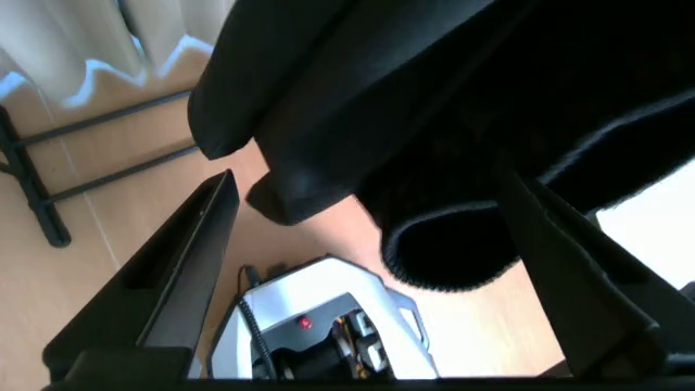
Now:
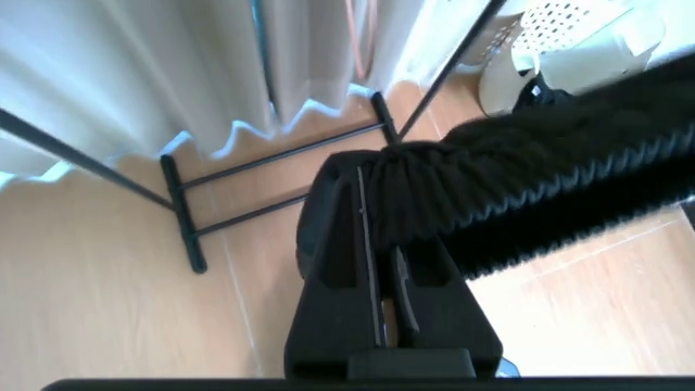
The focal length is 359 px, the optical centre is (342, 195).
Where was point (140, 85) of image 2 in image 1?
out of view
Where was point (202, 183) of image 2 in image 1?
[50, 137]
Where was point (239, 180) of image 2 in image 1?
[103, 133]
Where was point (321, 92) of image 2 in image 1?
[199, 26]
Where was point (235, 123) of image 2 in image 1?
[89, 62]
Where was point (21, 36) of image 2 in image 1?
out of view
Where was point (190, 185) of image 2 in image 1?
[33, 140]
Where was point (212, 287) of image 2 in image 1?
[79, 261]
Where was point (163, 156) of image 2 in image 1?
out of view
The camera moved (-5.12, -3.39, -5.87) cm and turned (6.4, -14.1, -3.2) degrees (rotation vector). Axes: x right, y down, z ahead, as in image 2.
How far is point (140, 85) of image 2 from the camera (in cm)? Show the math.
Same point in image 1: out of view, so can't triangulate
Estimated depth ≈ 84.6 cm
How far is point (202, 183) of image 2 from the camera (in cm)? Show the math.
Same point in image 1: (50, 137)
Lens distortion: small
Without the rotation = (50, 137) rotated by (-6.4, 14.1, 3.2) degrees = (179, 172)
Parallax in x = 179 − 202 = -23 px
Pixels from centre = 179 − 342 = -163 px
Depth = (focal length × move right − pixels from centre × move ahead) ÷ parallax = (359 × (-5.12) − (-163) × (-5.87)) ÷ (-23) = (-1838.08 − 956.81) ÷ (-23) = -2794.89 ÷ (-23) = 121.5 cm
